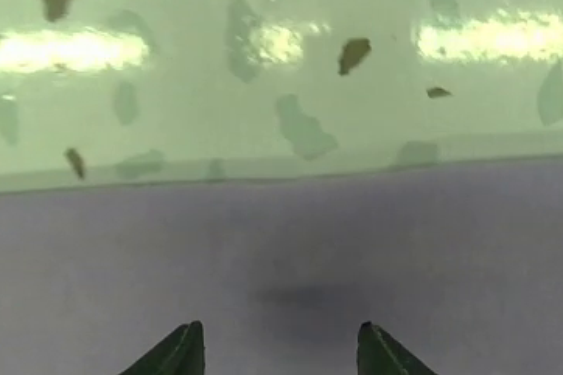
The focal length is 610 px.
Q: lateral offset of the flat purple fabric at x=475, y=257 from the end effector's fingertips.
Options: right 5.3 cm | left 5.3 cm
right 5.3 cm
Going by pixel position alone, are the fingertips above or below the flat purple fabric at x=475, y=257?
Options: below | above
below
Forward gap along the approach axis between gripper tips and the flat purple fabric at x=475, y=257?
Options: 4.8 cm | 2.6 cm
2.6 cm
